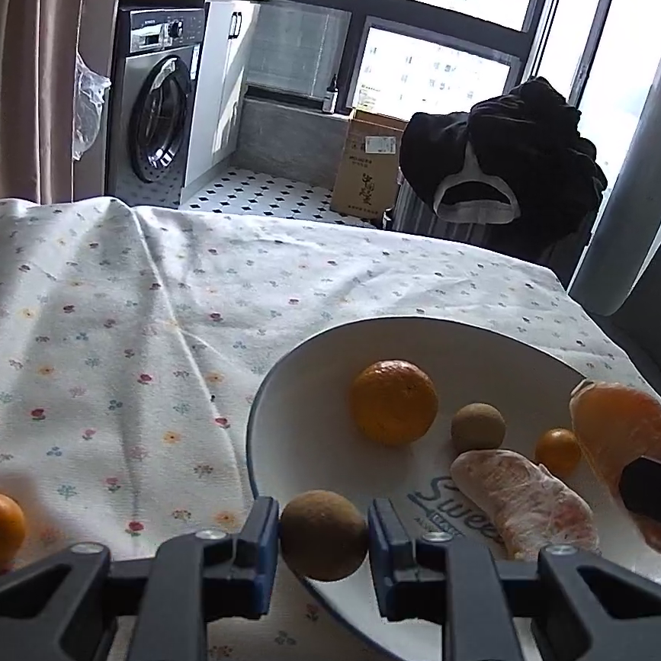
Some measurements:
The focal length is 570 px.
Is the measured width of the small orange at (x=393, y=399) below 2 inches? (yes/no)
Yes
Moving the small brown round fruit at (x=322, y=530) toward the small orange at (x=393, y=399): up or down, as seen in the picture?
Up
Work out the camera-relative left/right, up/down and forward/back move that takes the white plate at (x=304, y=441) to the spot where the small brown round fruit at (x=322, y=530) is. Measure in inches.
Right by 0.3 inches, down by 0.4 inches, back by 4.1 inches
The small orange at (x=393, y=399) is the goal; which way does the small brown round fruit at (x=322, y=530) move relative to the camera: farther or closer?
Farther
